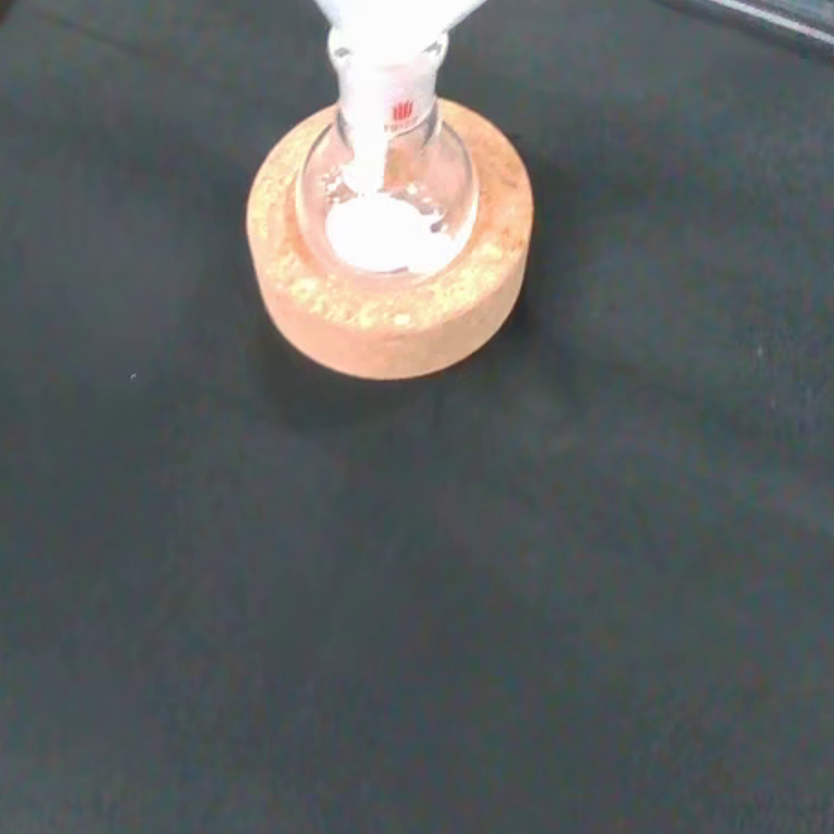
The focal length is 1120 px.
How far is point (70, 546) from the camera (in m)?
0.308
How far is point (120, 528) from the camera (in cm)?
30.9
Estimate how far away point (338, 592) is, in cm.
29.5
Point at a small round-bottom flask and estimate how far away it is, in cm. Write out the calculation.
Pixel: (386, 191)
Edges: (306, 157), (472, 162)
Size in the image = sqrt((472 - 306)**2 + (162 - 157)**2) = 166 px
Actual size ~ 4.4 cm
Distance from the camera = focal length * actual size / size in the image = 1120 * 4.4 / 166 = 29.7 cm
